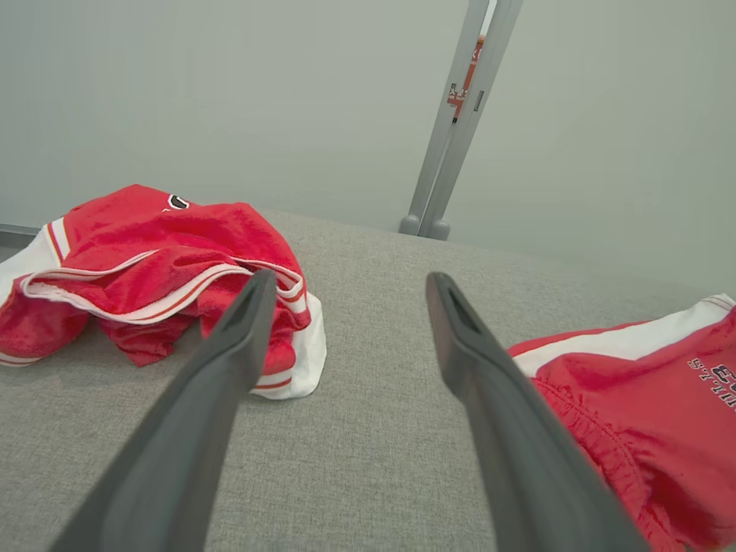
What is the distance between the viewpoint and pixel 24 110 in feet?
2.013

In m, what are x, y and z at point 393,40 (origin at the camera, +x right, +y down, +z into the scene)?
(0.042, -0.386, 0.598)

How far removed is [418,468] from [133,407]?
0.179m

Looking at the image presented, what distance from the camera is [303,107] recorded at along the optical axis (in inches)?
25.67

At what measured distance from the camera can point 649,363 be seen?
29.4cm

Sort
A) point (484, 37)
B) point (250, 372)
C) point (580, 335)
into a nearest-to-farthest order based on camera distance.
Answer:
point (250, 372), point (580, 335), point (484, 37)

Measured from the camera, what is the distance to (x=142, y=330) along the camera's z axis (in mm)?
241

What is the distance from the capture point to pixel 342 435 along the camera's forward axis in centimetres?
23.7

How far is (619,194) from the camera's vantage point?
2.552ft

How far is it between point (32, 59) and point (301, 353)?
0.747 metres

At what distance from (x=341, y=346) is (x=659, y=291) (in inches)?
17.17

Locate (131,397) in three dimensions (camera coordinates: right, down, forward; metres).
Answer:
(-0.149, 0.077, 0.225)

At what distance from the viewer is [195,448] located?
60mm

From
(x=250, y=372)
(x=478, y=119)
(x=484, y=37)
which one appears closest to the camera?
(x=250, y=372)

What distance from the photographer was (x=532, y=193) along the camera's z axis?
2.533 ft

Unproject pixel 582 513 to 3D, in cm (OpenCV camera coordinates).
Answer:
(2.9, 3.3, 5.3)

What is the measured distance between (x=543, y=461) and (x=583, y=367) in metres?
0.248

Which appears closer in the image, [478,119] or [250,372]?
[250,372]

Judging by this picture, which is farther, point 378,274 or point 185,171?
point 185,171

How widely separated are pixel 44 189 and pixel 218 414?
0.932m

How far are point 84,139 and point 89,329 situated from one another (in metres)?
0.604

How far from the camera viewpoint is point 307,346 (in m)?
0.265

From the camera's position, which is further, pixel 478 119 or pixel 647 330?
pixel 478 119
